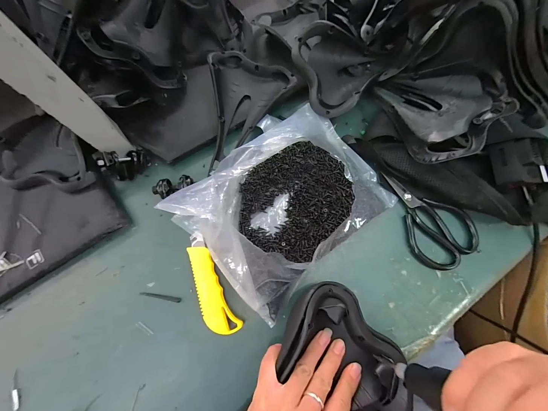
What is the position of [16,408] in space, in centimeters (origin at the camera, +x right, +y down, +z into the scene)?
(-32.9, 25.9, 30.3)

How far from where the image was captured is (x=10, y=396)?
0.305 metres

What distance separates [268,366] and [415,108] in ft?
1.382

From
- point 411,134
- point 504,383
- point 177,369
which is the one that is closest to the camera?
point 504,383

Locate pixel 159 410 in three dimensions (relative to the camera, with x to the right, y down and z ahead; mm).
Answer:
(-146, 261, 302)

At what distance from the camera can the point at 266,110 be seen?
0.391 meters

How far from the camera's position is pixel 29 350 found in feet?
1.066

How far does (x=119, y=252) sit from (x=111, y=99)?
23.8 cm

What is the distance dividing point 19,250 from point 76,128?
19.9cm

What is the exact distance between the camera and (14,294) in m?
0.337

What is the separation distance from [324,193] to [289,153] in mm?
84

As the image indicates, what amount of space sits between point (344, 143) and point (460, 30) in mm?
251

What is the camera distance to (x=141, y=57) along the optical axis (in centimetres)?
37.7

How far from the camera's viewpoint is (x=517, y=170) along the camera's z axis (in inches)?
13.65

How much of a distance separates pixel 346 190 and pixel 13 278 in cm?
49.3

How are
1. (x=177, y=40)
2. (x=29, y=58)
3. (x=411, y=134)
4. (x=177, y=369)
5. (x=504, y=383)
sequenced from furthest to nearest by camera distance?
1. (x=177, y=40)
2. (x=411, y=134)
3. (x=177, y=369)
4. (x=29, y=58)
5. (x=504, y=383)

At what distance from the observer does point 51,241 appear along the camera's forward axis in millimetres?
344

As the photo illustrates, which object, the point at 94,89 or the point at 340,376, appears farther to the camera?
the point at 94,89

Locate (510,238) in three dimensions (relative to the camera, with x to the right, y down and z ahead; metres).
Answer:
(0.368, 0.051, 0.369)

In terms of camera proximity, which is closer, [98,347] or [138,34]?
[98,347]

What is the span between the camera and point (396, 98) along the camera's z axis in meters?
0.407

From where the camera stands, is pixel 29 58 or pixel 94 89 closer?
pixel 29 58

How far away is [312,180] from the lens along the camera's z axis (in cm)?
36.4
